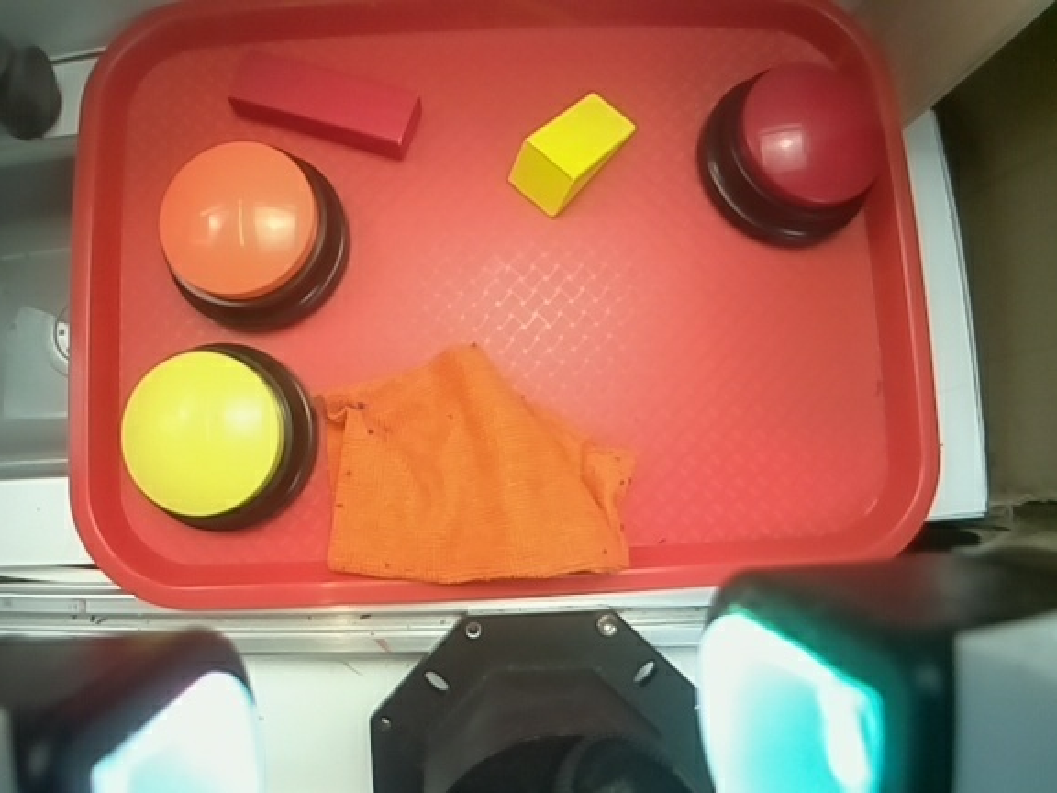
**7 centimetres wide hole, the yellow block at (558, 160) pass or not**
Yep.

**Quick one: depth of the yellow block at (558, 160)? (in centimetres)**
27.7 centimetres.

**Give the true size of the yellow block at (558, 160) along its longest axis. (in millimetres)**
60 millimetres.

